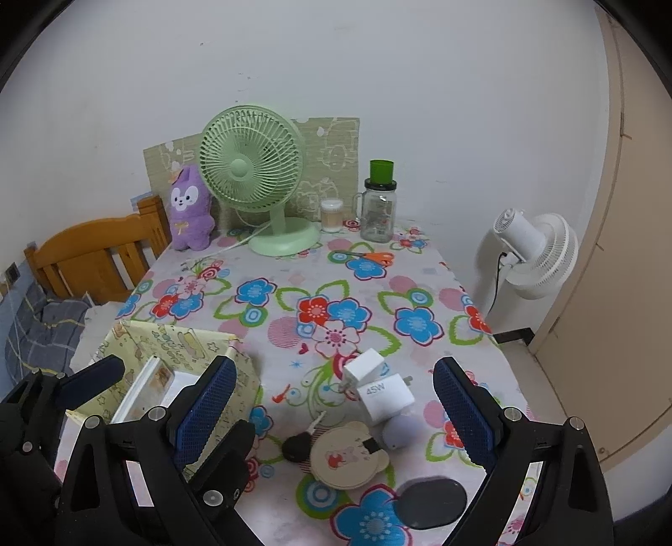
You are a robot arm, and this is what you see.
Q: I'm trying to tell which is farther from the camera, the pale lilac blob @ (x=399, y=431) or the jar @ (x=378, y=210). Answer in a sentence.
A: The jar is further away.
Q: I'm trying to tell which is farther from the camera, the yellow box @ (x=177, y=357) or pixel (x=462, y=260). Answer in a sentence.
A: Pixel (x=462, y=260) is further away.
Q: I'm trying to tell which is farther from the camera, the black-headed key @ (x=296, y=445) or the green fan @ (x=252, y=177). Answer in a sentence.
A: The green fan is further away.
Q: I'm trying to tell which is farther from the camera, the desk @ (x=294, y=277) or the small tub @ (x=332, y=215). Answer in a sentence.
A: The small tub is further away.
